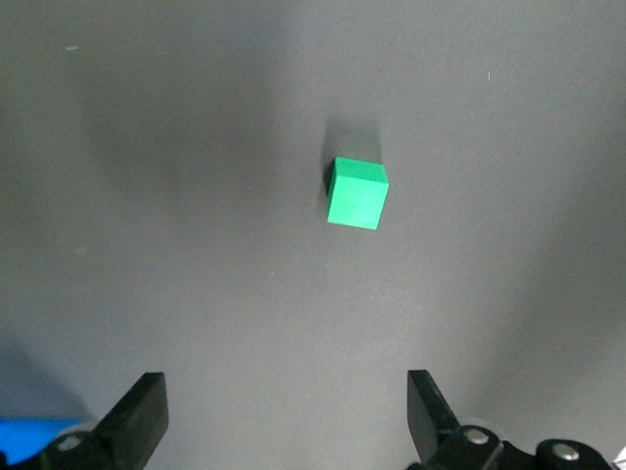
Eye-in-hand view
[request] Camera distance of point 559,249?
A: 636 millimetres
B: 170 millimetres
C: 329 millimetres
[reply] C: 329 millimetres
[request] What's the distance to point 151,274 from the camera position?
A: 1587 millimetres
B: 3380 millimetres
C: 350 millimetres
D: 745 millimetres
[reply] C: 350 millimetres
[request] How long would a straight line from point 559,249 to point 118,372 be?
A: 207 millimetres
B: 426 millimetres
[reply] B: 426 millimetres
